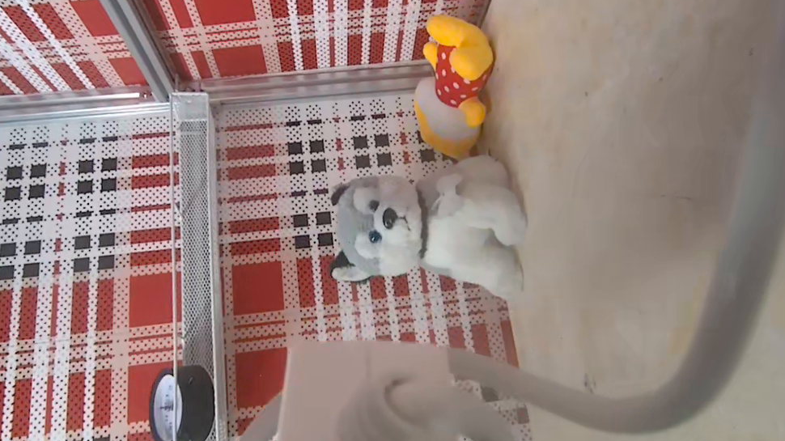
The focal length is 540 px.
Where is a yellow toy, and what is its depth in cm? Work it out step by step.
Position in the image: (450, 98)
Edge pixels: (442, 153), (464, 22)
Span in pixels = √((464 − 442)² + (153 − 22)²) = 133 px
Actual span ≈ 16.7 cm
Depth = focal length × actual span ÷ span in pixels = 540 × 16.7 ÷ 133 = 67.8 cm
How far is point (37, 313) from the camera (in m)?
0.755
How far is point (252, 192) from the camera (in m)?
0.826
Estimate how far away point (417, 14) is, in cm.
78.0
